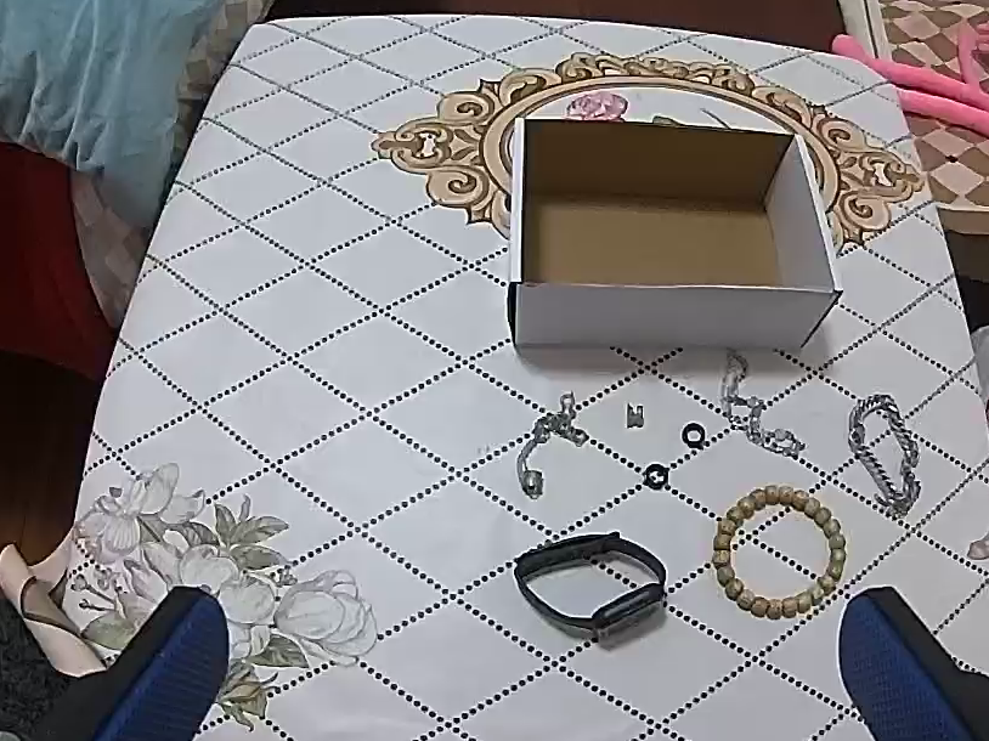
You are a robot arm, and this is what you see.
<question>Choose which is wider in reality, the black wristband or the box at pixel x=640, y=231.</question>
<answer>The box</answer>
<question>If the robot picked up the box at pixel x=640, y=231, which way would it have to carry it in the image to reach the black wristband, down or up?</question>
<answer>Down</answer>
